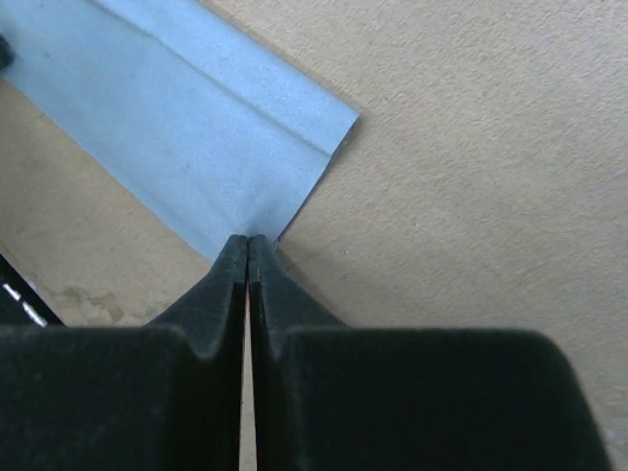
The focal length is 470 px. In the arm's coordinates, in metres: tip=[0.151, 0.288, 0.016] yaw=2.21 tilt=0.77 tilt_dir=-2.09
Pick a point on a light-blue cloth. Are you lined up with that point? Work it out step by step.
Light-blue cloth: at (213, 129)
Where the gripper would land if lowered straight down: (255, 239)
Gap right in the picture: about -0.013 m
Gap up in the picture: about 0.036 m
Picture right, in the arm's axes = (cos(yaw), sin(yaw)) = (cos(2.21), sin(2.21)) = (-0.597, 0.803)
Picture up, in the arm's axes = (-sin(yaw), cos(yaw)) = (-0.803, -0.597)
Move = gap right * picture right + gap up * picture up = -0.013 * (-0.597, 0.803) + 0.036 * (-0.803, -0.597) = (-0.021, -0.032) m
Target = tip + move = (0.151, 0.288) + (-0.021, -0.032) = (0.130, 0.256) m
Length of the move = sqrt((-0.021)^2 + (-0.032)^2) = 0.038 m
Lined up (within 0.02 m)? 0.038 >= 0.02, so no
